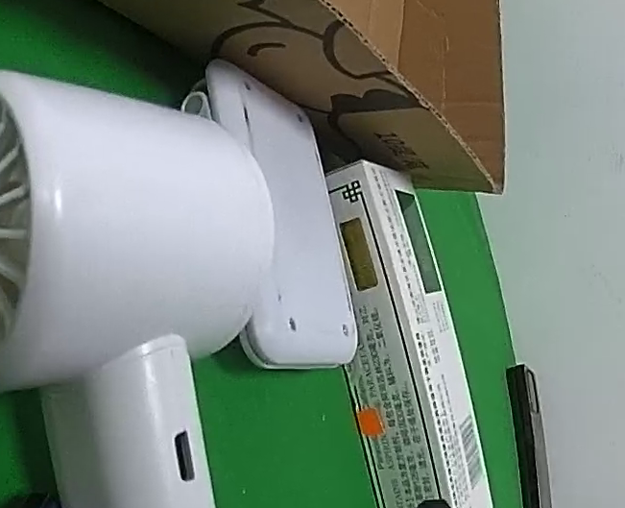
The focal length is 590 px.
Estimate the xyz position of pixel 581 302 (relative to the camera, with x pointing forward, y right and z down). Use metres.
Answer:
(0.653, 0.322, 0.047)

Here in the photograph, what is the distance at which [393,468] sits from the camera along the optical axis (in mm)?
249

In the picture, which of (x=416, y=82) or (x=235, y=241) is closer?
(x=235, y=241)

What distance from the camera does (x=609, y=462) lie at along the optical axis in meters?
0.590

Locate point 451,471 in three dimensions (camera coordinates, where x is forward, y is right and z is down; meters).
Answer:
(0.244, 0.064, 0.093)

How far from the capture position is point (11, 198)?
0.087 m

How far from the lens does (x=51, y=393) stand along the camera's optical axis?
108 mm

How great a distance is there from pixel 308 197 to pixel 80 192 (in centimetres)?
14.0

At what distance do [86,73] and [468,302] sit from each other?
41.2 centimetres

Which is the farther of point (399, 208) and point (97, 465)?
point (399, 208)

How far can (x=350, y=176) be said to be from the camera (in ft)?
0.860

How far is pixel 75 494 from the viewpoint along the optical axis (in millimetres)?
104

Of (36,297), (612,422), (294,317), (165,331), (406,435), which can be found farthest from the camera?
(612,422)

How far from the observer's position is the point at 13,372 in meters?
0.090

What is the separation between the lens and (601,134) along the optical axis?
68.2 centimetres

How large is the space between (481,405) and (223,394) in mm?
341

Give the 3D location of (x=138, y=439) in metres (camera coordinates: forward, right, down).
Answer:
(0.104, -0.033, 0.035)

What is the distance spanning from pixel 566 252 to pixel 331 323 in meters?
0.557

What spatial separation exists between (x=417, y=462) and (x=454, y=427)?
0.027 m

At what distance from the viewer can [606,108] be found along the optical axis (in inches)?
26.93

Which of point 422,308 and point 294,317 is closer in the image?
point 294,317

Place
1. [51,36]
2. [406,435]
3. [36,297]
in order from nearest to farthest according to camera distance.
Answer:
[36,297] < [51,36] < [406,435]

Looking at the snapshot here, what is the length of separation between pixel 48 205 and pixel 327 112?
181mm
